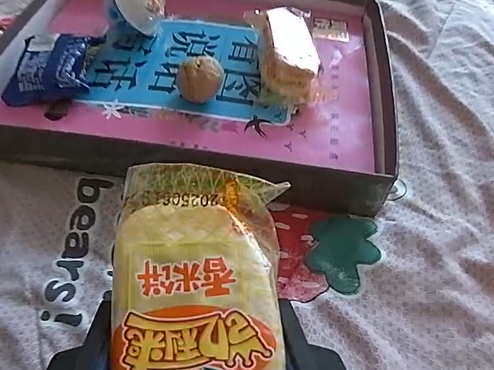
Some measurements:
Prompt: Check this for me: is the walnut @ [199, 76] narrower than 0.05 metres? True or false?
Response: true

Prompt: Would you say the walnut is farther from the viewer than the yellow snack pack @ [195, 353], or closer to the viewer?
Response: farther

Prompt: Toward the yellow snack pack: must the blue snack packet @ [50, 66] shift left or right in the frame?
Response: right

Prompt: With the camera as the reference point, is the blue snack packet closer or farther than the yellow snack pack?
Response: farther

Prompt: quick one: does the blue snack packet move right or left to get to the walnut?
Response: right

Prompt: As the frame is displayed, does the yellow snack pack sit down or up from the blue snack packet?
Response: down

